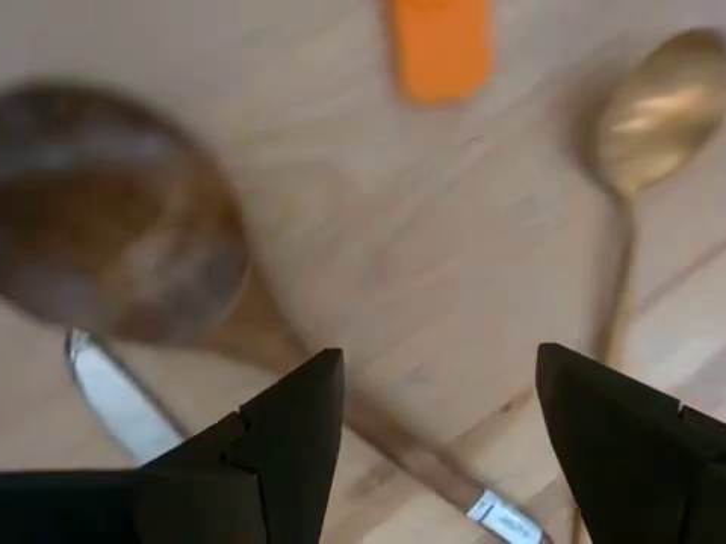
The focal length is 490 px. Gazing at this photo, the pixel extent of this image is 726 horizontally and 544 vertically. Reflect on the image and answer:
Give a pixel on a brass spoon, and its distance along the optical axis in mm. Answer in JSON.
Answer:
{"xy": [654, 91], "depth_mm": 156}

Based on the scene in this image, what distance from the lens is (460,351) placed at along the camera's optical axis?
0.551 ft

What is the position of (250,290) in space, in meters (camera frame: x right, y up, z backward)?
(-0.033, -0.006, -0.145)

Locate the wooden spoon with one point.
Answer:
(83,212)

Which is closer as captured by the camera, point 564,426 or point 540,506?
point 564,426

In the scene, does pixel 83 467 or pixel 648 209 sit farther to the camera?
pixel 648 209

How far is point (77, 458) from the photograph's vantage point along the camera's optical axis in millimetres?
145

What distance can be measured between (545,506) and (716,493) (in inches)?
6.55

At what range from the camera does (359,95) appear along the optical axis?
0.138 metres

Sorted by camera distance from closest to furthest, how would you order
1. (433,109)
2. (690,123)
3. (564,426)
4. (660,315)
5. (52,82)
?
(564,426) < (52,82) < (433,109) < (690,123) < (660,315)

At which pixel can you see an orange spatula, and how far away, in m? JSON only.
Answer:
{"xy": [442, 44], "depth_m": 0.136}

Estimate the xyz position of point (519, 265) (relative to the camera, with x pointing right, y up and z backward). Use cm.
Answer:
(5.4, 0.2, -16.5)

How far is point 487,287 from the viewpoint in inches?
6.47

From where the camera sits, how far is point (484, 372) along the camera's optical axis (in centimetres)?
17.3

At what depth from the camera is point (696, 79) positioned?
157 millimetres

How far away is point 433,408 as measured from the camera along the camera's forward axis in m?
0.171

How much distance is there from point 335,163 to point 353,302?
43 mm

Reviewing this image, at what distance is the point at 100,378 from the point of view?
14.0 cm

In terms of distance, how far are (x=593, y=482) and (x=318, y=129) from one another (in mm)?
108

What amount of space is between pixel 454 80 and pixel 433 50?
0.035 ft

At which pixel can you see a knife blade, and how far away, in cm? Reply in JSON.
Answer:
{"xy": [123, 401], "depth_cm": 14.3}
